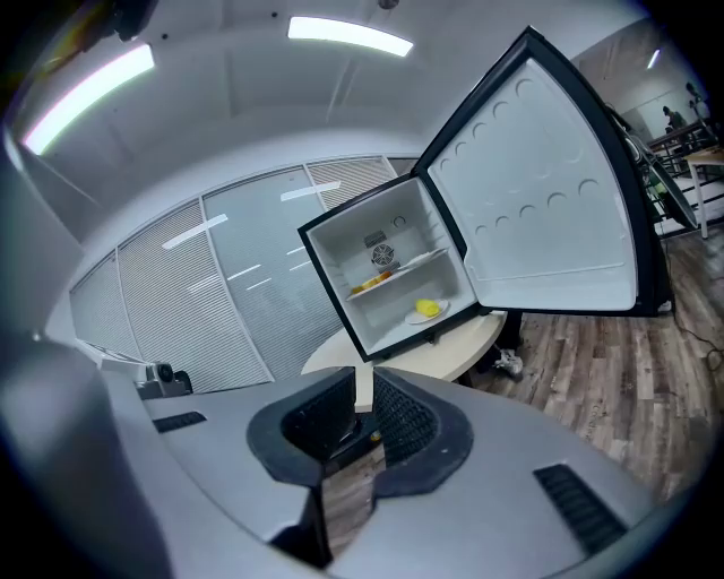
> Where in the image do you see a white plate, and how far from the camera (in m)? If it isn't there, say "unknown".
(x=413, y=319), 0.53 meters
